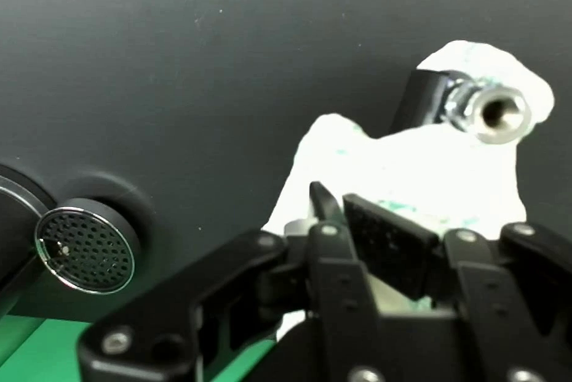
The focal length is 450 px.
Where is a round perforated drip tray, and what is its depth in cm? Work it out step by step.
Position in the image: (85, 235)
Opposite edges: (36, 228), (134, 261)
Span in the image = sqrt((134 - 36)^2 + (261 - 228)^2) = 103 px
True span: about 8.8 cm
Depth = focal length * true span / span in the image = 450 * 8.8 / 103 = 38.4 cm
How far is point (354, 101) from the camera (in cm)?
31.3
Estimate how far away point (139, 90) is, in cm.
34.0
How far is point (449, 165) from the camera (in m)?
0.157
